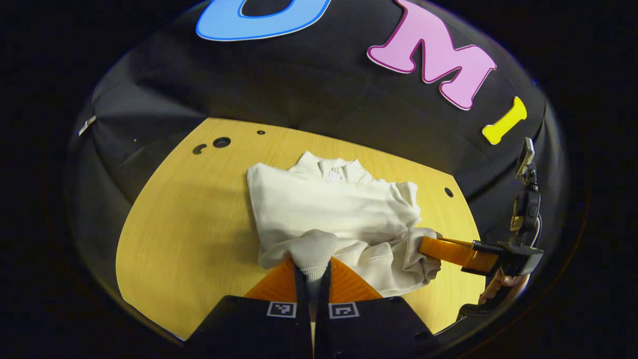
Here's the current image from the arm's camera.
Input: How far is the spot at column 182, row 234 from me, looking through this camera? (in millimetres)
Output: 226
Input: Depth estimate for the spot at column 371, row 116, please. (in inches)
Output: 16.5
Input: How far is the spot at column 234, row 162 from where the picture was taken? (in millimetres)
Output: 381
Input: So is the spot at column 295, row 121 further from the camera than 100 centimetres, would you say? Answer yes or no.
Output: no
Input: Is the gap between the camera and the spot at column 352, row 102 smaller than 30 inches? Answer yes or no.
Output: yes
